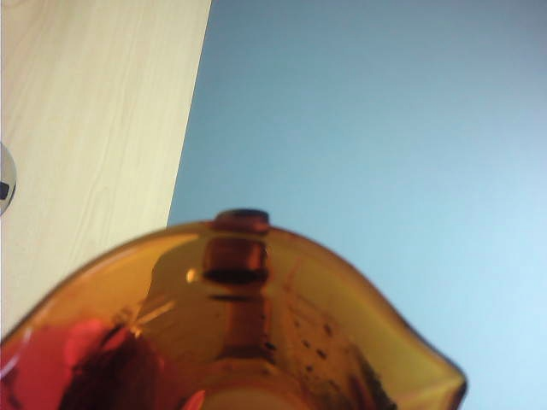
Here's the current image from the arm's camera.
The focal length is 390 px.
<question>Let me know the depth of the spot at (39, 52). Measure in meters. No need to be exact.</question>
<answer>Around 0.36 m.</answer>
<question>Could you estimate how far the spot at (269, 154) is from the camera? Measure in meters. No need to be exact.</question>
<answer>Roughly 0.69 m from the viewpoint.</answer>
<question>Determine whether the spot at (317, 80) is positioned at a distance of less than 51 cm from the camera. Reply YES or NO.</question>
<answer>NO</answer>
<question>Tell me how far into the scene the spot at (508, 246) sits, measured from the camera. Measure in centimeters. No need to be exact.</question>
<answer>About 60 cm.</answer>
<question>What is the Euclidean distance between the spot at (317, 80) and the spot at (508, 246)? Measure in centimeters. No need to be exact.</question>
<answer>I get 42 cm.</answer>
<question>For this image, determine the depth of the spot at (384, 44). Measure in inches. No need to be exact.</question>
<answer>28 in.</answer>
